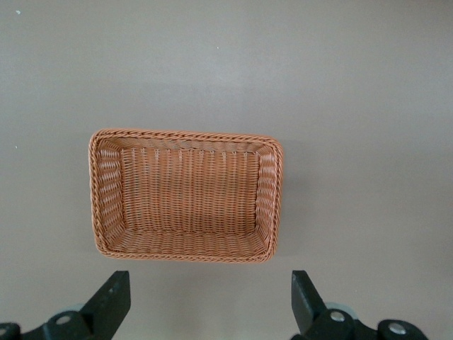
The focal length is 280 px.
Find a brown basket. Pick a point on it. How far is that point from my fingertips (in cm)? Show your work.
Where the fingertips would meet: pixel (211, 276), depth ~ 16.4 cm
Brown basket: pixel (178, 195), depth ~ 54.6 cm
Ahead = object depth - fingertip depth = 54.6 - 16.4 = 38.2 cm
Right of the fingertips ~ -8.9 cm
Down from the fingertips ~ -1.8 cm
Straight-line distance = sqrt(ahead**2 + right**2 + down**2) = sqrt(38.2**2 + (-8.9)**2 + (-1.8)**2) = 39.3 cm
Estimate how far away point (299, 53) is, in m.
0.506
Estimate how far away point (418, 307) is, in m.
0.607
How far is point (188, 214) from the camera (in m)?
0.554
